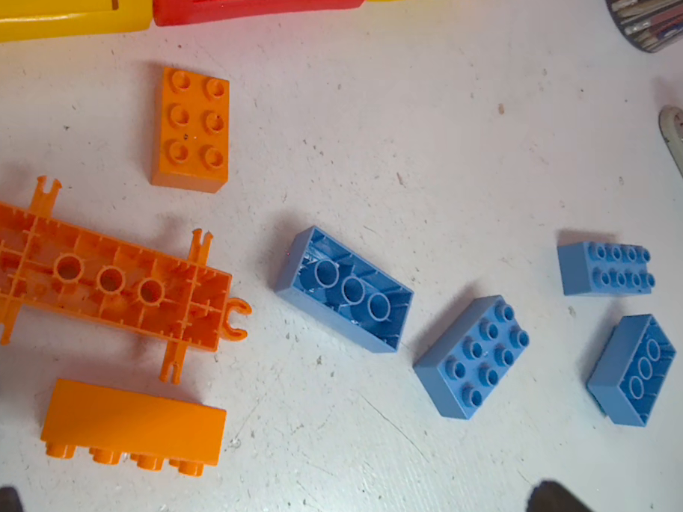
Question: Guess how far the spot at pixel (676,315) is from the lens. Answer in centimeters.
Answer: 42.9 centimeters

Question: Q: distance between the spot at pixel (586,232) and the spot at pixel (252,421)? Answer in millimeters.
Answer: 279 millimeters

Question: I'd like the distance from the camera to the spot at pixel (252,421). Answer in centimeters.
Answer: 23.1 centimeters

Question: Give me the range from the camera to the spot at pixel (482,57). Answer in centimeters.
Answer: 36.5 centimeters

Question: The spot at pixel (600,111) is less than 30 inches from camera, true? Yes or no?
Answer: yes

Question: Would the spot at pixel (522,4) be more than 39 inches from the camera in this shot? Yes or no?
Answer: no

